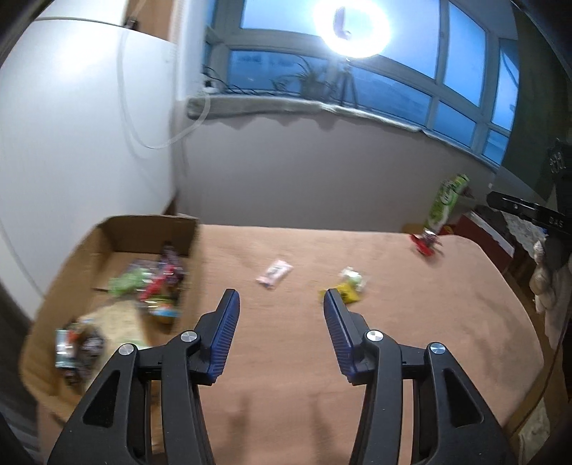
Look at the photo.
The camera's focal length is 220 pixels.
### In this picture, how far from the camera is the point at (x=349, y=356), in centimeters?
7 cm

### What's the depth to the point at (x=240, y=220), in centimeters?
84 cm

### what is the distance from camera to the point at (x=384, y=213) minus the distance to the point at (x=173, y=233)
Report lengths in centimeters.
61 cm

### Please tell me the depth of the point at (x=463, y=258) as seen from the camera. Report lengths in centimeters.
36 cm

### How much farther into the scene does the point at (x=386, y=113) lie than the point at (x=439, y=287), in centimeters?
99 cm

